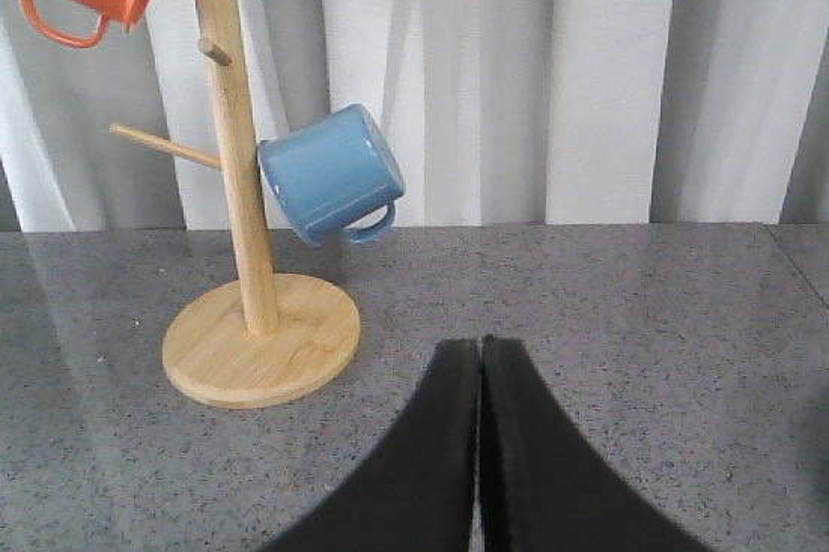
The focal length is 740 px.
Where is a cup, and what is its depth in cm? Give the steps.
Location: (333, 172)
Edges: (281, 205), (394, 159)
Span in the image = √((394 − 281)² + (205 − 159)²) = 122 px
Real span ≈ 7.4 cm
Depth = focal length × real span ÷ span in the image = 740 × 7.4 ÷ 122 = 44.9 cm
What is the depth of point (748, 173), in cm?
65.8
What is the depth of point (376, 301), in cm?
57.1
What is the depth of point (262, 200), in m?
0.481
